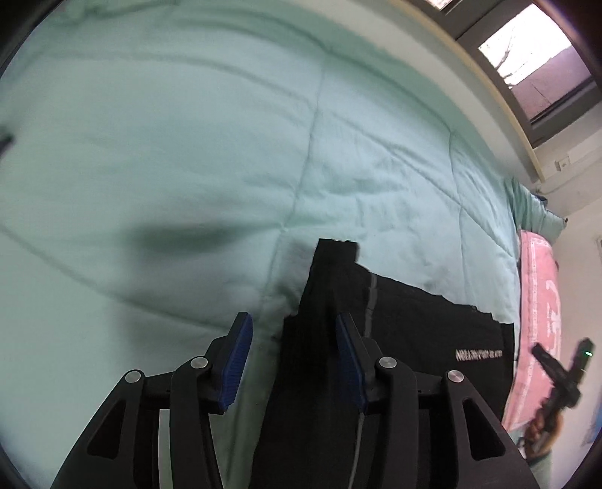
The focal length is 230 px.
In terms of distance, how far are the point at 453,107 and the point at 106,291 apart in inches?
31.38

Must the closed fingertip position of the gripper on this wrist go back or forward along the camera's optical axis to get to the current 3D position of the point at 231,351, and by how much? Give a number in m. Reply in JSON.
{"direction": "back", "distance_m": 0.044}

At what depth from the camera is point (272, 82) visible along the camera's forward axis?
253 millimetres

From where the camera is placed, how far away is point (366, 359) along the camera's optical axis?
8.4cm

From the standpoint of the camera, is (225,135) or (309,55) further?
(309,55)

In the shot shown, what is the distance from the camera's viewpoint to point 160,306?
0.154m

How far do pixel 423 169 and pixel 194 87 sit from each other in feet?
1.266

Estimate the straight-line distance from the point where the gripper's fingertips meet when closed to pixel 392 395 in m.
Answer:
0.078

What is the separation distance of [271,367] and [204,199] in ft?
0.518

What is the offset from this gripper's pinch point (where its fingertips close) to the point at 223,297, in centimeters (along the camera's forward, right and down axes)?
(4.9, -6.0, 0.2)

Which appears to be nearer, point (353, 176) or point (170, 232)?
point (170, 232)

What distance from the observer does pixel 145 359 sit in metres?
0.137

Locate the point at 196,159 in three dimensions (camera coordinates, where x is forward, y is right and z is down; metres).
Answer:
(0.192, -0.096, -0.088)

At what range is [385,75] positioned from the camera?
0.370 m

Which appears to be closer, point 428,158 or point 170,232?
point 170,232

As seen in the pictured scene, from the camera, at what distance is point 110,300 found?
0.135 meters

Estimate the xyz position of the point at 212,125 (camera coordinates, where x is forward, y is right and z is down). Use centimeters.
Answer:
(20.5, -9.0, -13.4)

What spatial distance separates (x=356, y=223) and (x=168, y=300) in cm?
21.1

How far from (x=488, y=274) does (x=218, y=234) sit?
569 mm

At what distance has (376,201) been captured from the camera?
28.3 centimetres

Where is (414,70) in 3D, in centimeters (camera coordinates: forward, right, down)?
(38.8, 29.4, -46.0)

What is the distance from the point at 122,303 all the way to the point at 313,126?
28.7cm

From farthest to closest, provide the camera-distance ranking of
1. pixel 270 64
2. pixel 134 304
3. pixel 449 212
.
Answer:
1. pixel 449 212
2. pixel 270 64
3. pixel 134 304

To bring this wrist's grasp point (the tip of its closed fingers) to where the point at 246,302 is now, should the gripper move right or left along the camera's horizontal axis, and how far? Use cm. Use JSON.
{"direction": "left", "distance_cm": 4.3}

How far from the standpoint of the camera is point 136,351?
0.135 meters

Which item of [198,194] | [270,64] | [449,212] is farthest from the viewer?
[449,212]

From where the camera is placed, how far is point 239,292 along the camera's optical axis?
187 millimetres
